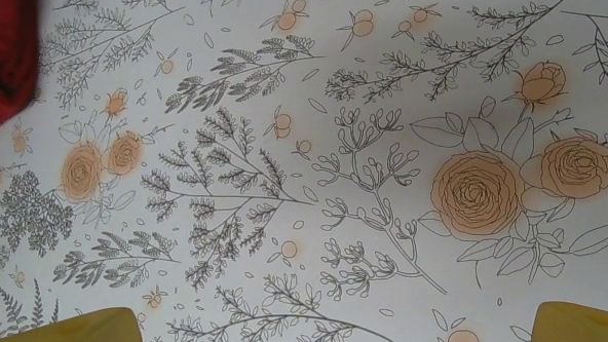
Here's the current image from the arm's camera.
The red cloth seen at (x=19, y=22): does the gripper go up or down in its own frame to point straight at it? up
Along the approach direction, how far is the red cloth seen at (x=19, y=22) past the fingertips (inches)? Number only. 10.4
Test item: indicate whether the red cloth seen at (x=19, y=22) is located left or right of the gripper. left
